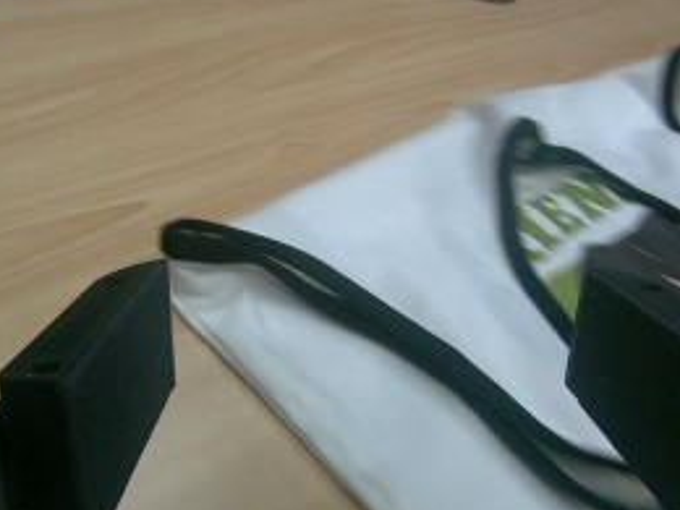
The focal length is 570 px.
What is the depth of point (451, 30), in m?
0.369
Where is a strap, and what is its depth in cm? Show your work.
Pixel: (200, 241)
Endpoints: (182, 220), (592, 467)
Size in pixels = sqrt((592 - 182)^2 + (467 - 220)^2) = 479 px
Physical size ≈ 15.4 cm
Depth = focal length * physical size / size in pixels = 570 * 15.4 / 479 = 18.3 cm
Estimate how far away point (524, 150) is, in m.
0.269
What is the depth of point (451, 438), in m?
0.172
